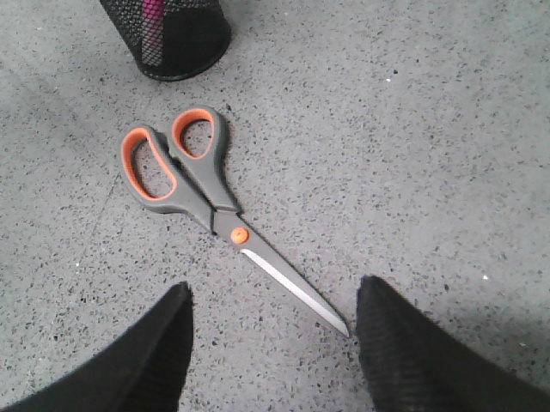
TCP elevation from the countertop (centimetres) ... 10.5
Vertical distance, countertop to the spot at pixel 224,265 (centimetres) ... 0.0
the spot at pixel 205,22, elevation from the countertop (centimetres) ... 2.4
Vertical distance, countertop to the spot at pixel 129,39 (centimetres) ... 3.0
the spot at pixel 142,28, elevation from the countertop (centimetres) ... 3.8
